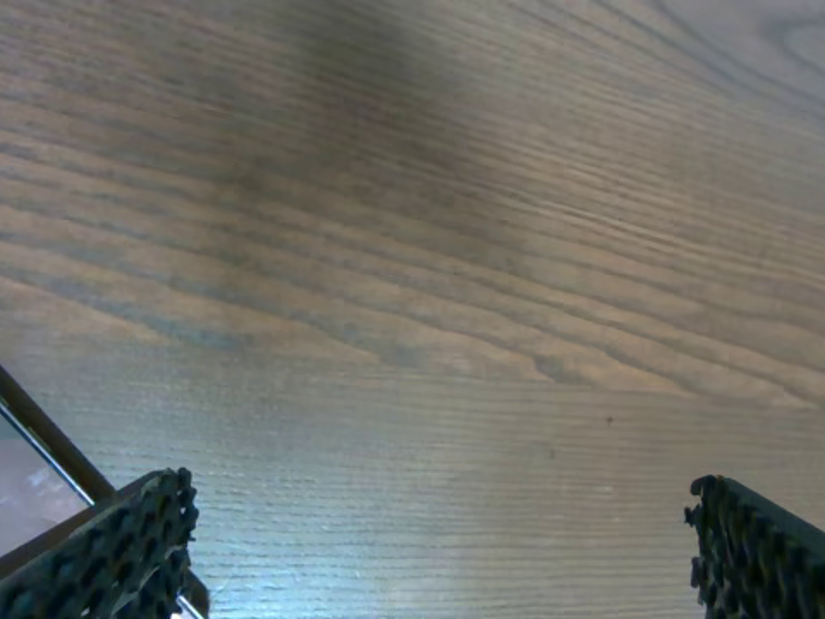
the phone seen at (0,478) left-right offset from the gripper axis: 6.3 in left
forward reach from the gripper tips to the phone seen at (0,478): 3.0 in
